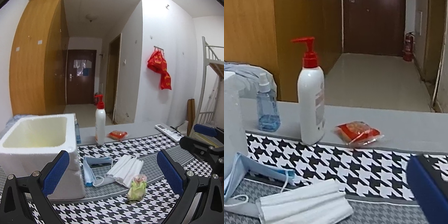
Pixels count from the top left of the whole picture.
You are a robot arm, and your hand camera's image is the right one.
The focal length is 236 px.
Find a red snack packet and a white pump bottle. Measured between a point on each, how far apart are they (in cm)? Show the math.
Red snack packet: pixel (356, 131), depth ≈ 43.7 cm
White pump bottle: pixel (311, 99), depth ≈ 40.8 cm
Difference in the image plane ≈ 10.8 cm
Depth difference = 43.7 − 40.8 = 2.9 cm
Distance = √(difference in the image plane² + depth difference²) = √(10.8² + 2.9²) = 11.2 cm
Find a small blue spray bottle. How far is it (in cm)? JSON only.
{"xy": [267, 107], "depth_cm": 48.1}
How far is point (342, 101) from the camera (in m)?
2.309
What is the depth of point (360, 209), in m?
0.294
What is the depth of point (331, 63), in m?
3.208
